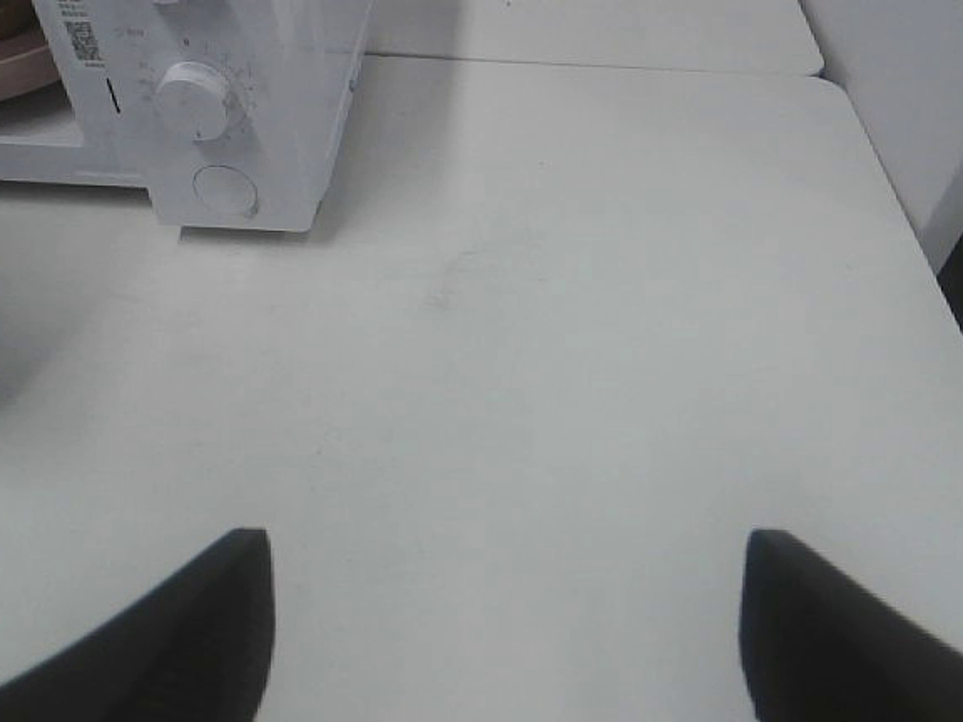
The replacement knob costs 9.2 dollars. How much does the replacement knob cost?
The replacement knob costs 9.2 dollars.
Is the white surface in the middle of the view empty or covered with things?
The middle of the white surface is empty.
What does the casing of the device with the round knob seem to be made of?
It seems to be made of smooth white or light grey plastic.
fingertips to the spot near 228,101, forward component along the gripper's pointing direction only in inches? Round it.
14 inches
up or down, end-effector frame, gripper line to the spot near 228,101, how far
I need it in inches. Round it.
2 inches up
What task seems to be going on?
No clear task; the gripper isn't visibly handling anything
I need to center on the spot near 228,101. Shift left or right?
Left
